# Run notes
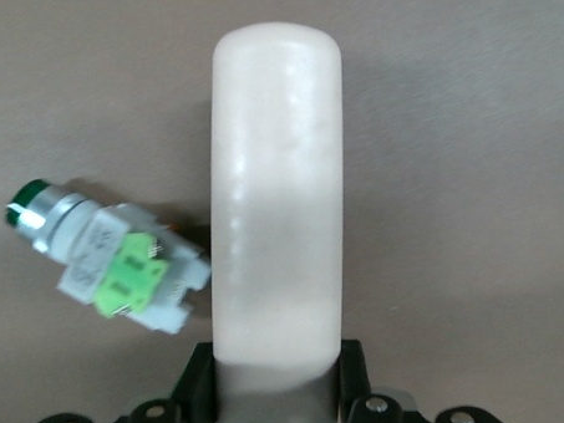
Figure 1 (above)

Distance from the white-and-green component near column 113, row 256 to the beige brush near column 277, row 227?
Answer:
~9.1 cm
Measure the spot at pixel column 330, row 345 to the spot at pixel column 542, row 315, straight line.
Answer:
~11.7 cm
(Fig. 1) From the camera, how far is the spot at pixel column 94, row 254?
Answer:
~19.4 cm
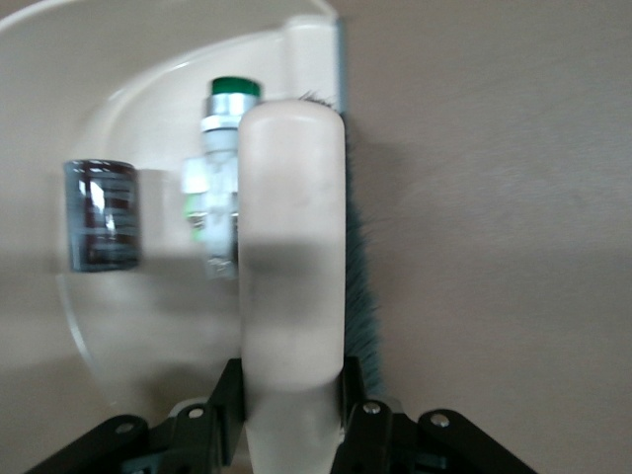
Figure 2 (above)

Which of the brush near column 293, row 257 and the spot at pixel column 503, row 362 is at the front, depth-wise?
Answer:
the brush near column 293, row 257
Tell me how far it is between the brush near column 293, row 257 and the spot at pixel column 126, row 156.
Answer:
~12.7 cm
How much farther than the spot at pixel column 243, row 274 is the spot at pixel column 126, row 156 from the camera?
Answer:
~6.4 cm
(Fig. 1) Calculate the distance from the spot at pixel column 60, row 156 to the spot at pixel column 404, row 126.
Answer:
~15.2 cm
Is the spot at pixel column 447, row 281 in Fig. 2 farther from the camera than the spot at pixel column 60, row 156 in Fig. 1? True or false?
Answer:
false
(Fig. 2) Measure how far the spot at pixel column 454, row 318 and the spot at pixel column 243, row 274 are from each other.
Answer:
~9.9 cm
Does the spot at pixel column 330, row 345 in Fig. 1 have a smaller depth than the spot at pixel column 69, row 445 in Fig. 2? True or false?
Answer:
false
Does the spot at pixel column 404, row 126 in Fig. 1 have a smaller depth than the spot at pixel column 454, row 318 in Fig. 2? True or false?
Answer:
false
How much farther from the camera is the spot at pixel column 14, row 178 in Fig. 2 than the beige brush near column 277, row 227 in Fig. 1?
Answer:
6.3 cm
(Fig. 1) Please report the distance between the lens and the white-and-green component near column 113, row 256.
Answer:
~19.4 cm
